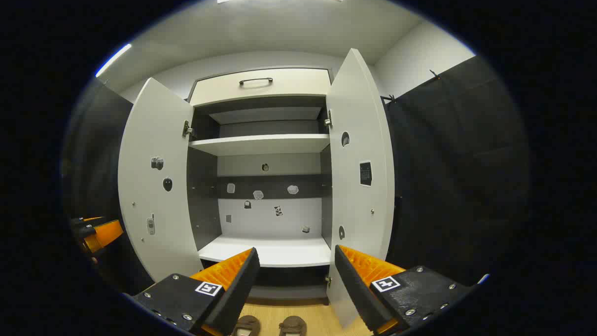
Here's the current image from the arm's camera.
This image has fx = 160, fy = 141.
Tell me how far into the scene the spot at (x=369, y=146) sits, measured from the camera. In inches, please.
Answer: Its depth is about 9.7 inches.
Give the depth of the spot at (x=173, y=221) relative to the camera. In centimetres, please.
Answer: Maybe 33.0 centimetres.
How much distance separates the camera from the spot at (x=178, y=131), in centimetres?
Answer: Its depth is about 38.0 centimetres.
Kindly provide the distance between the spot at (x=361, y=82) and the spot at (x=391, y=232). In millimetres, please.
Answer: Straight line: 296 millimetres.
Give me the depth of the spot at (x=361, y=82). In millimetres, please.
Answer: Roughly 240 millimetres from the viewpoint.
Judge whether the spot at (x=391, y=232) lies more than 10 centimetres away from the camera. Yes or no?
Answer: yes
